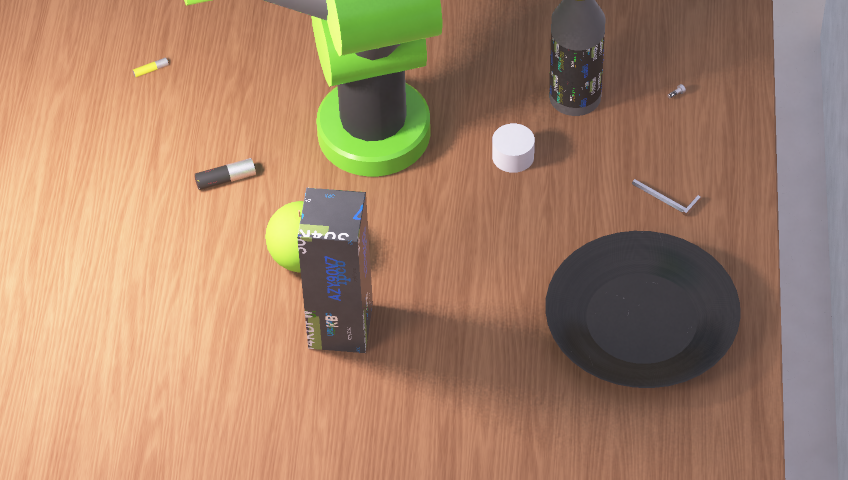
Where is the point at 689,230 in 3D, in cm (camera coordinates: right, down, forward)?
(30.8, -1.1, 288.5)

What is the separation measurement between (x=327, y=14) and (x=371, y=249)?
30.7 cm

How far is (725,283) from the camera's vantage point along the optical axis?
2810mm

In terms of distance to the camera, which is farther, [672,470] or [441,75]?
[441,75]

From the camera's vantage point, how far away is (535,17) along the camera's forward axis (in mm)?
3096

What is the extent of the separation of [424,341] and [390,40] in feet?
1.16

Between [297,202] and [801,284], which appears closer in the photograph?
[297,202]

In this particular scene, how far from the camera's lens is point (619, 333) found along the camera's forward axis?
2.79 metres

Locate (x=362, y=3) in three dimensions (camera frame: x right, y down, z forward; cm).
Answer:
(-6.5, -25.1, 263.8)

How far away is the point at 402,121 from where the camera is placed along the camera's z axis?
293.7 cm

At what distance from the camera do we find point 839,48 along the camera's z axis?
12.514 ft

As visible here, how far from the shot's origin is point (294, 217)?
281.3 centimetres

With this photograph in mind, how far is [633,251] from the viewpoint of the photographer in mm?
2850

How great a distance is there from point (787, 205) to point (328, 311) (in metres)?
1.36

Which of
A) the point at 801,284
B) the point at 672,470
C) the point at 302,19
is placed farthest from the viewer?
the point at 801,284

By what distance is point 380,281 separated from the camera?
112.18 inches

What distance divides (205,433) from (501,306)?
1.209 feet
